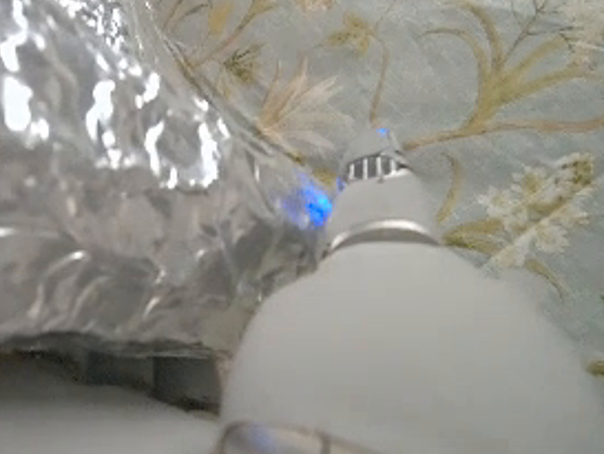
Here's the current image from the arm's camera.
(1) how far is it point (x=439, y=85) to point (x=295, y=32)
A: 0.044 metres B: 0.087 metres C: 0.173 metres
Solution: C
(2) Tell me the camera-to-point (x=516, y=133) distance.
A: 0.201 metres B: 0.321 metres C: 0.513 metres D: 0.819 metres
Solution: C
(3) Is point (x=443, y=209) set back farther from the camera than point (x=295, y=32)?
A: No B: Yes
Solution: A
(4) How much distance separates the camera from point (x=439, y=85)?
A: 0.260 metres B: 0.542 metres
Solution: B
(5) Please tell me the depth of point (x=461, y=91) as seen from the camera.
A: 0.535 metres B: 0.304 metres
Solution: A
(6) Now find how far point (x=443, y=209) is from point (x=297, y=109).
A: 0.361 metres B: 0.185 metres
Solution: B
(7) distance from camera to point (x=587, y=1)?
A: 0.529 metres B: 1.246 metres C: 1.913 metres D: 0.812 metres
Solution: A
